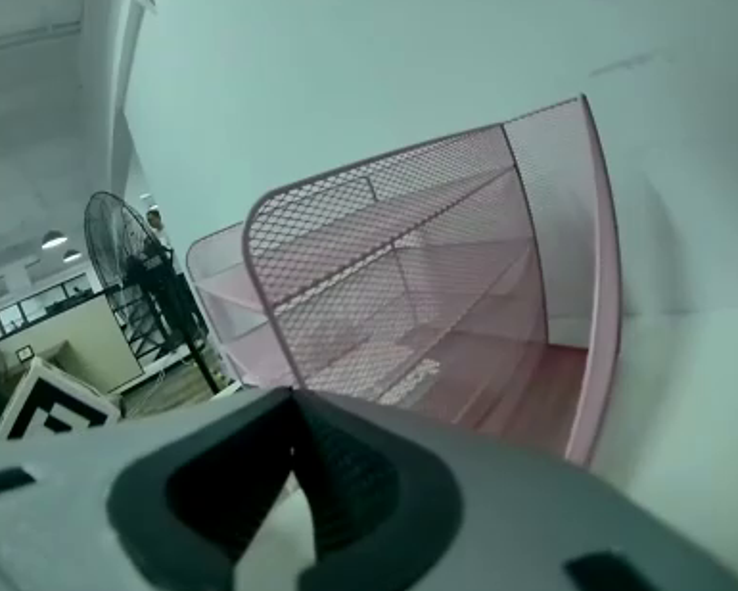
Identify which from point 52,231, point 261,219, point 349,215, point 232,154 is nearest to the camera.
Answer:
point 261,219

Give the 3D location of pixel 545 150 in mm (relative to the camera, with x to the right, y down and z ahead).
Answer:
(194, -145, 273)

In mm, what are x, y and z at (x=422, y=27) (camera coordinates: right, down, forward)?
(93, -356, 303)

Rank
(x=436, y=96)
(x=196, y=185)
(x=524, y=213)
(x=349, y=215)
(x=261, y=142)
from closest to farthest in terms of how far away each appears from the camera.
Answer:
(x=349, y=215) → (x=524, y=213) → (x=436, y=96) → (x=261, y=142) → (x=196, y=185)

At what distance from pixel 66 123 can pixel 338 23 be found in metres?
4.232

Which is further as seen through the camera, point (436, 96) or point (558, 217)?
point (436, 96)

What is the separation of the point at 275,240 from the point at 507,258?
0.759 feet

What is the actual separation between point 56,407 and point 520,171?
457mm

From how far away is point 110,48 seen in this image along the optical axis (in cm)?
83.9

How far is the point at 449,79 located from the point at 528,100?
0.107 meters

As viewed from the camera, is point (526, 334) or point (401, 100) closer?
point (526, 334)

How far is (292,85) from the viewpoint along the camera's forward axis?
47.0cm

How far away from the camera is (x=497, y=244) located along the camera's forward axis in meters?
0.260

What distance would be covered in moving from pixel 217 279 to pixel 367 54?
0.406 meters

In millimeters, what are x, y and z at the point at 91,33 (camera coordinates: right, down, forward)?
(-1917, -1861, 938)

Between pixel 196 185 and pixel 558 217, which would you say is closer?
pixel 558 217

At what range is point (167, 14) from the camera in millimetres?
551

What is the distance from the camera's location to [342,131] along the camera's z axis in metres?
0.469

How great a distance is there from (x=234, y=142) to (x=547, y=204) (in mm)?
757

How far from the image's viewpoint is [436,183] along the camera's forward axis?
198 mm

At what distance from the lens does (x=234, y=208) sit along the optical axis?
840mm

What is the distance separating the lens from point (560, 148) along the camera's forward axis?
26.4cm

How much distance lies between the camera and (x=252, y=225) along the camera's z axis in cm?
11.1
